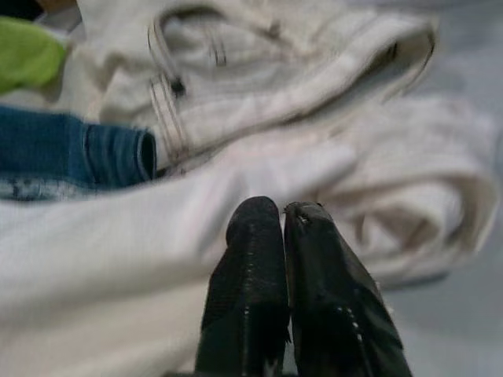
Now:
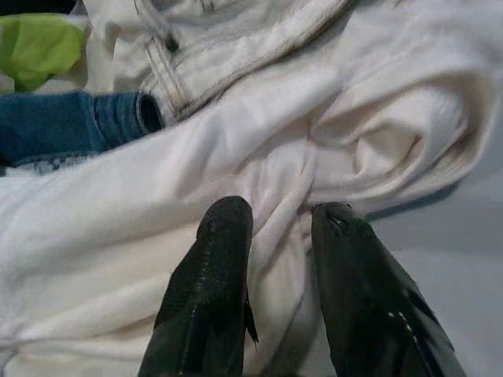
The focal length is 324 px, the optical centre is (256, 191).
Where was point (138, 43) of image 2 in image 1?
[143, 79]
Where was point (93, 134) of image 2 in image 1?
[76, 162]
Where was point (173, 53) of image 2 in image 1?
[178, 95]
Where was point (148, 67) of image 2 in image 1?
[149, 104]
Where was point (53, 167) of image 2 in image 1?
[14, 189]
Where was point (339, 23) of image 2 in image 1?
[337, 102]
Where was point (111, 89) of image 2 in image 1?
[93, 115]
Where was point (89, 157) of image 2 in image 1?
[63, 185]
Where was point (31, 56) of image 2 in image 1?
[3, 62]
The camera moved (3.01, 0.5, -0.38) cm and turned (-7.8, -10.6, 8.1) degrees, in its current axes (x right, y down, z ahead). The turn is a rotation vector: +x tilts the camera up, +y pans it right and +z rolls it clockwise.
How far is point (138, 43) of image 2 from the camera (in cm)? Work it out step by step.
In image 1: (143, 79)
Lens distortion: small
Without the rotation = (143, 79) rotated by (7.8, 10.6, -8.1) degrees = (185, 48)
Disparity in x = 185 − 138 = 47 px
Pixels from centre = 185 − 256 = -71 px
Depth = (focal length × move right − pixels from centre × move ahead) ÷ disparity = (324 × 3.01 − (-71) × (-0.38)) ÷ 47 = (975.24 − 26.98) ÷ 47 = 948.26 ÷ 47 = 20.2 cm
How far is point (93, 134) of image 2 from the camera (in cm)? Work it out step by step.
In image 1: (76, 162)
Lens distortion: small
Without the rotation = (76, 162) rotated by (7.8, 10.6, -8.1) degrees = (141, 141)
Disparity in x = 141 − 93 = 48 px
Pixels from centre = 141 − 256 = -115 px
Depth = (focal length × move right − pixels from centre × move ahead) ÷ disparity = (324 × 3.01 − (-115) × (-0.38)) ÷ 48 = (975.24 − 43.7) ÷ 48 = 931.54 ÷ 48 = 19.4 cm
